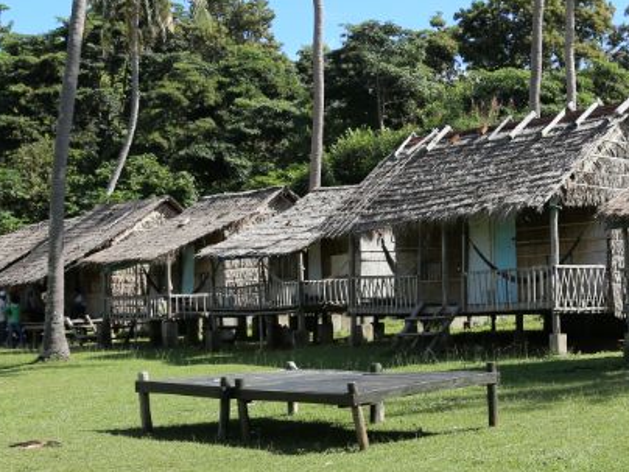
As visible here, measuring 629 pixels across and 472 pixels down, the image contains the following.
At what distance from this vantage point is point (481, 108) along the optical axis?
151ft

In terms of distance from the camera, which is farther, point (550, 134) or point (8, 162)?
point (8, 162)

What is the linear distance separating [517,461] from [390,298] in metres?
17.6

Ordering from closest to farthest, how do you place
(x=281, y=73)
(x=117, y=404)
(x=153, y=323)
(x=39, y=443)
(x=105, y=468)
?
(x=105, y=468) → (x=39, y=443) → (x=117, y=404) → (x=153, y=323) → (x=281, y=73)

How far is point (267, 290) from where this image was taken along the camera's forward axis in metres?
31.6

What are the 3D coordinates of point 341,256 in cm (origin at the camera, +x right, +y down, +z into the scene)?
(72, 52, 3276)

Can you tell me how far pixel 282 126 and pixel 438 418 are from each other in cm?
3858

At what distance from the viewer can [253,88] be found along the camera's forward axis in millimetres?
53327

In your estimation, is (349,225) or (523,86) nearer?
(349,225)

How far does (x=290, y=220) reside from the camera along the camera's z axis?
108 ft

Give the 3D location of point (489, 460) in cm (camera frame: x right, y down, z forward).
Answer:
(146, 188, 1052)

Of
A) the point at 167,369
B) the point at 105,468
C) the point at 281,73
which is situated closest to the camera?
the point at 105,468

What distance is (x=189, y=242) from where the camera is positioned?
35337 mm

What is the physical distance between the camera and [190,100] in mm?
53201

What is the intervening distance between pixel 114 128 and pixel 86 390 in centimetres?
3381

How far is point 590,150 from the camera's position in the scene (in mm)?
23861

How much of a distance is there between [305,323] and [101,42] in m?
24.8

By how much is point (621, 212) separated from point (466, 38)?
32697mm

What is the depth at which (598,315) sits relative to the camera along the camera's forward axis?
24.8m

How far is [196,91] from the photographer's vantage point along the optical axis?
52868 mm

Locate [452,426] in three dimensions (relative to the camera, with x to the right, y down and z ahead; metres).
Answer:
(1.42, 1.96, 13.05)

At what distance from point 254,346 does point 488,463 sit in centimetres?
2181

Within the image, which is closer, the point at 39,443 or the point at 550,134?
the point at 39,443
